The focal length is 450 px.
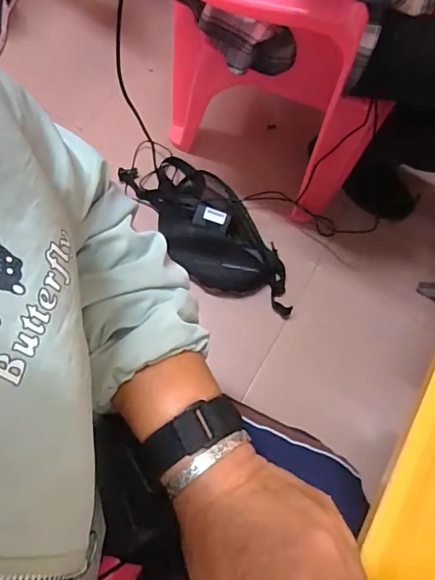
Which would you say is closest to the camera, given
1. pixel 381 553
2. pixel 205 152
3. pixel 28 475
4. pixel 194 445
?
pixel 28 475

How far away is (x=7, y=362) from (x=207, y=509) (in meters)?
0.137

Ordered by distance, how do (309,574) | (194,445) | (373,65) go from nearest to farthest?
(309,574)
(194,445)
(373,65)

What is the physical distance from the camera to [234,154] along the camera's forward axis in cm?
105.4

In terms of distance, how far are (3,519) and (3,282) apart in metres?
0.095

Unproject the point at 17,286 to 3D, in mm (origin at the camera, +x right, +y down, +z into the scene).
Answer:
(-81, -3, 181)

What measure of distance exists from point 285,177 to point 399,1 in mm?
694

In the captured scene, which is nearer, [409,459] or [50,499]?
[50,499]

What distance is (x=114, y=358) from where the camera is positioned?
280 mm

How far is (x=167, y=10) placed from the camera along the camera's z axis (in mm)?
1081

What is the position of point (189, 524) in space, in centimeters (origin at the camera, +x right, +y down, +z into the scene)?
(-1.5, 12.1, 25.7)

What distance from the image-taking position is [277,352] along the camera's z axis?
882mm

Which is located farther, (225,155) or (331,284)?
(225,155)

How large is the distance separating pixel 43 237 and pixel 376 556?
0.340 m

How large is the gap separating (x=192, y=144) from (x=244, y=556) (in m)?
0.911

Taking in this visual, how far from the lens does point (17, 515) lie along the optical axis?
0.196 m

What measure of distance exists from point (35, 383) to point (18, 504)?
4.9cm

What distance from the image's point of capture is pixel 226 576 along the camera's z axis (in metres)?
0.236

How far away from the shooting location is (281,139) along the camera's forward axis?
102.1cm

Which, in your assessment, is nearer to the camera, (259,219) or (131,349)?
(131,349)

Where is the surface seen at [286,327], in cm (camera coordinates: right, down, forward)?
(13.3, 6.4, 89.2)

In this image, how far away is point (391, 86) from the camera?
601 mm

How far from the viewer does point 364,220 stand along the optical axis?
0.960 meters
